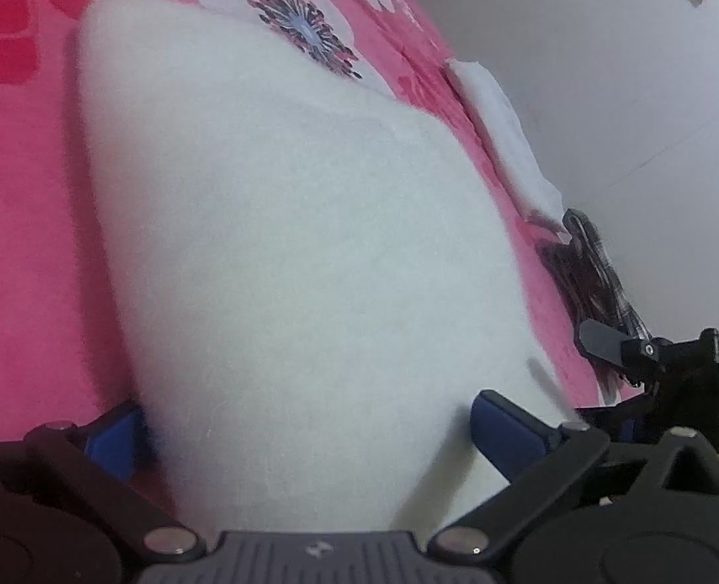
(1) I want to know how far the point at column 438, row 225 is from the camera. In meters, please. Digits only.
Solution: 0.215
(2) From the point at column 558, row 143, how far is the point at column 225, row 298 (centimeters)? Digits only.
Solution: 159.7
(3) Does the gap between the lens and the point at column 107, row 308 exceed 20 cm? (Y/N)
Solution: N
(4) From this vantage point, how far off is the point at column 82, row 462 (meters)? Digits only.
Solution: 0.077
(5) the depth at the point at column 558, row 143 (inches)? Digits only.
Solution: 58.7
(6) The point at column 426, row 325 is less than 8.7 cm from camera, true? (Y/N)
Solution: N
